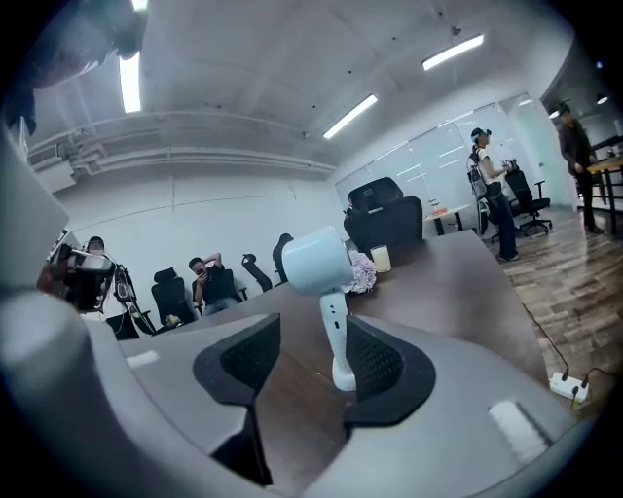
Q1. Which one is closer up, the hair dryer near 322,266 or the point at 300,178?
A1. The hair dryer near 322,266

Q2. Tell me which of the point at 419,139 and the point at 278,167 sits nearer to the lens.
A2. The point at 419,139

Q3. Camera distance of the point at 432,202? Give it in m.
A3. 2.4 metres

